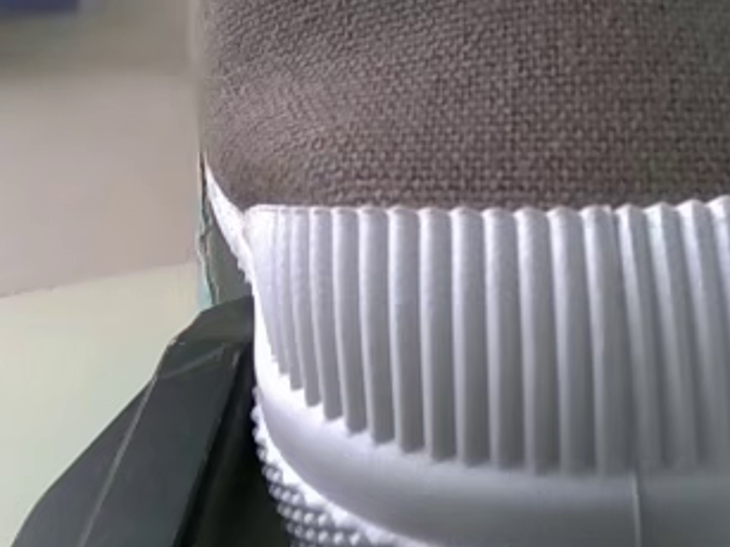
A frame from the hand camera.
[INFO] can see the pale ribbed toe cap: Yes
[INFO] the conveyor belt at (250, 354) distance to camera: Not in this picture
